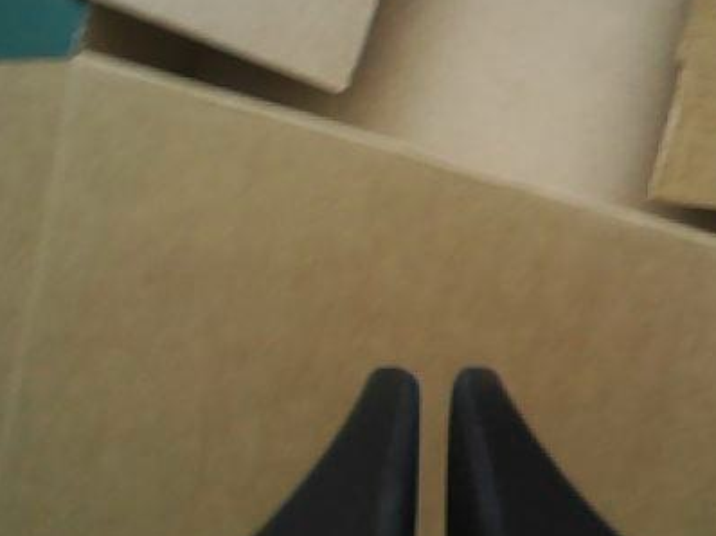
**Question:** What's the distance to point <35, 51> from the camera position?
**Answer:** 422 mm

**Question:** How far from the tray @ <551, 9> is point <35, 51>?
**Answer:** 240 mm

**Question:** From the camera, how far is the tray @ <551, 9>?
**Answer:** 393 mm

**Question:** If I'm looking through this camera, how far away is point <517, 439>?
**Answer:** 99 mm

